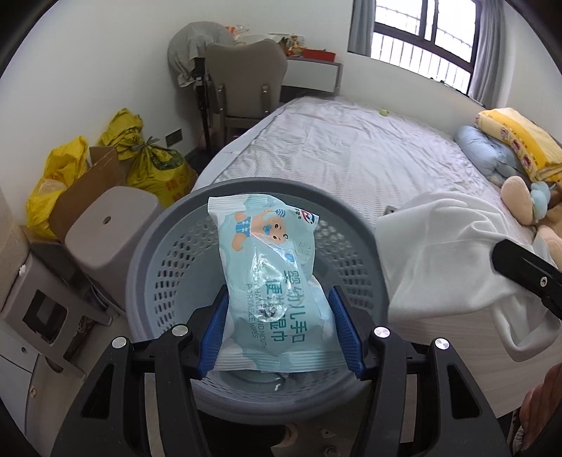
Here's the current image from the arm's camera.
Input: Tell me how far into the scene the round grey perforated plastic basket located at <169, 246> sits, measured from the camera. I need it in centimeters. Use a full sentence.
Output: Seen from the camera, the round grey perforated plastic basket located at <169, 246> lies at a depth of 22.4 centimeters.
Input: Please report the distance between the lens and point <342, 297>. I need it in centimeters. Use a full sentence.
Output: The range from the camera to point <342, 297> is 10.3 centimeters.
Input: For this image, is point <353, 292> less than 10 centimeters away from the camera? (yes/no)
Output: No.
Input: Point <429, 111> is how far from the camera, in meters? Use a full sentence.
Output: The range from the camera to point <429, 111> is 1.185 meters.
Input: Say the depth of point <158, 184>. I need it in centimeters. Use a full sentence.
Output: Relative to the camera, point <158, 184> sits at a depth of 98.0 centimeters.
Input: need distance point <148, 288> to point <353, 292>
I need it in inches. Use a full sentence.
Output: distance from point <148, 288> to point <353, 292> is roughly 9.3 inches
